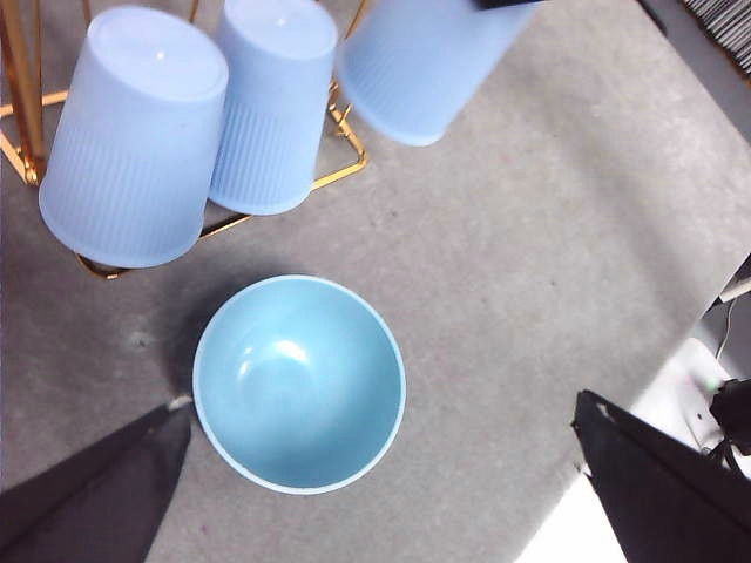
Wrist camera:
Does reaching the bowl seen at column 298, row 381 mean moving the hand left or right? left
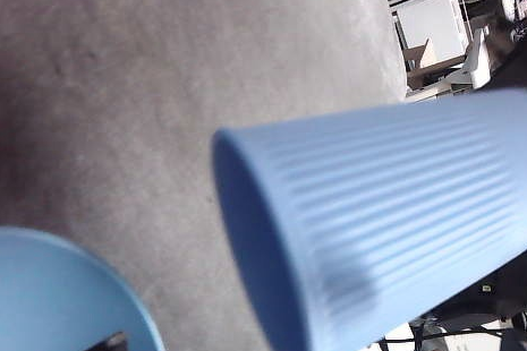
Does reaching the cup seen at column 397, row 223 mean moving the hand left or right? right
